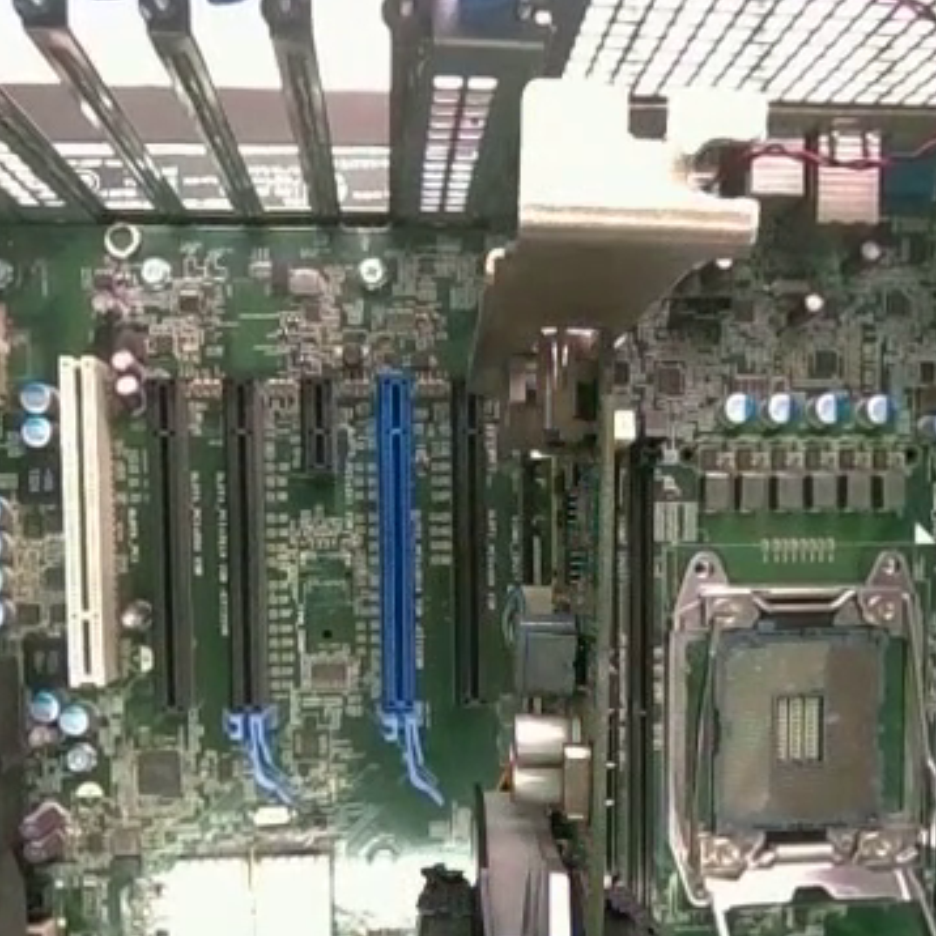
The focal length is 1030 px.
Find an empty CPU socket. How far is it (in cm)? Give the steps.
Position in the image: (793, 715)
Edges: (800, 584), (800, 892)
Apparent size = 892 - 584 = 308 px
Physical size ≈ 8.8 cm
Distance from the camera = focal length · physical size / apparent size = 1030 · 8.8 / 308 = 29.4 cm
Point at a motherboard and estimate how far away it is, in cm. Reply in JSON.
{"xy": [296, 819], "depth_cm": 28.8}
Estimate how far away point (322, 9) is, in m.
0.17
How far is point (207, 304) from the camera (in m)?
0.28
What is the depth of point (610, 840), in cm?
29.5
